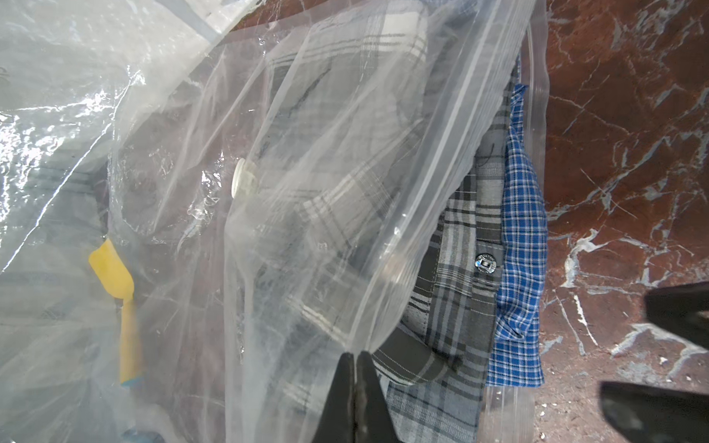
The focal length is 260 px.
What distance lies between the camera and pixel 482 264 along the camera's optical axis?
0.547 feet

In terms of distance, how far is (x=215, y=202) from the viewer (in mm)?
328

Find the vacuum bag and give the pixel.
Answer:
[330, 151]

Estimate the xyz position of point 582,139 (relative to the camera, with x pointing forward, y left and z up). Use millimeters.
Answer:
(177, -160, 54)

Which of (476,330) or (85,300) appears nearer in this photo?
(476,330)

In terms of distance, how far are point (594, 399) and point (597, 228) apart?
4.26 inches

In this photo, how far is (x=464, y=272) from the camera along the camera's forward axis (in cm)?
16.7

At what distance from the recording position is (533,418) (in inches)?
7.28

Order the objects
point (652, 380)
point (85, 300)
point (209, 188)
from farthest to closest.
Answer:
point (85, 300), point (209, 188), point (652, 380)

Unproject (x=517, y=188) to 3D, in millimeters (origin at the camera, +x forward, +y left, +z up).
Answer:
(167, -107, 20)

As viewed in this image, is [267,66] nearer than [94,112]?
Yes

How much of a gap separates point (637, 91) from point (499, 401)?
224 millimetres

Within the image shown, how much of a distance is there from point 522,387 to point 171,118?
0.499 metres

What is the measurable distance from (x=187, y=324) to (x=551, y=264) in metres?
0.409

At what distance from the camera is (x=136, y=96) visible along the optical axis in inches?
15.61

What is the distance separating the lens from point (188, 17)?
13.06 inches

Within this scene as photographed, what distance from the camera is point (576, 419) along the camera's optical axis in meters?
0.175

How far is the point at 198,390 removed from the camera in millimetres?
331
